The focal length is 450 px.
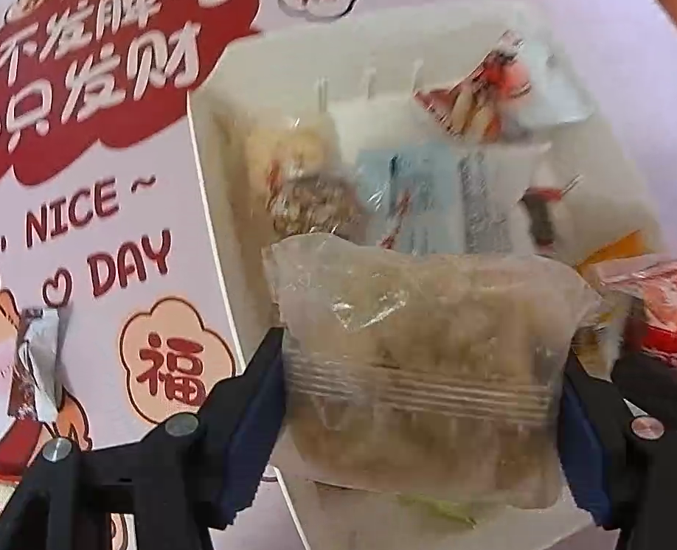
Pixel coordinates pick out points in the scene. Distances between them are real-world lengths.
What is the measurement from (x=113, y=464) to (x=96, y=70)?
0.39 meters

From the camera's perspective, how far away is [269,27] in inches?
13.76

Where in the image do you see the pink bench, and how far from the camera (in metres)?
(131, 195), 0.311 metres

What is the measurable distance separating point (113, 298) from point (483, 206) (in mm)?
251

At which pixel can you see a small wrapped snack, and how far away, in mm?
(39, 365), 259 mm

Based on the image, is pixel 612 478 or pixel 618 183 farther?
pixel 618 183

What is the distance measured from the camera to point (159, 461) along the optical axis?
0.07m

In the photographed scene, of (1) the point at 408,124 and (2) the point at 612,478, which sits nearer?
(2) the point at 612,478

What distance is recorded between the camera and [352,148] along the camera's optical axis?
315mm

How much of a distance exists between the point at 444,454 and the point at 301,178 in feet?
0.63

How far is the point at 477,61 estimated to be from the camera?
309 mm

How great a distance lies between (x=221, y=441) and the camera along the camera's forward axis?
8.1cm

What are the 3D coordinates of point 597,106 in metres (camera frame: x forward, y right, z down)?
(0.234, 0.160, -0.103)

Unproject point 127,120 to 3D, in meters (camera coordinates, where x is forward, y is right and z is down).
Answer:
(0.327, -0.176, -0.118)

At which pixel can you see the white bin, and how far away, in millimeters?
(205, 136), 245 millimeters

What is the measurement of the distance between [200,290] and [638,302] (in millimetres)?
254

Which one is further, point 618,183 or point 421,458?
point 618,183

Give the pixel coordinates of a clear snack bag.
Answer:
[419, 357]

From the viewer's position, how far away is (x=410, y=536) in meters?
0.25

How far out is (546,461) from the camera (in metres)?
0.09

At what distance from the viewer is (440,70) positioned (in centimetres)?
31.1
